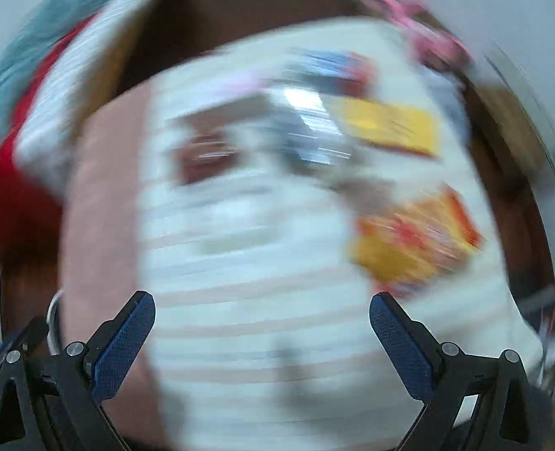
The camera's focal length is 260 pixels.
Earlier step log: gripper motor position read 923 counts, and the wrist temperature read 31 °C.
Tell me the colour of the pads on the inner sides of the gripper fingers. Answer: The pads are dark blue.
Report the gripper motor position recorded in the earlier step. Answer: 923 counts
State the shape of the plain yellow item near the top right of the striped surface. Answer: roughly rectangular
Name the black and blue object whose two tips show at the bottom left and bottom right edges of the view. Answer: a robot gripper
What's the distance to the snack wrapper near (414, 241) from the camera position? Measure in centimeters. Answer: 19.0 cm
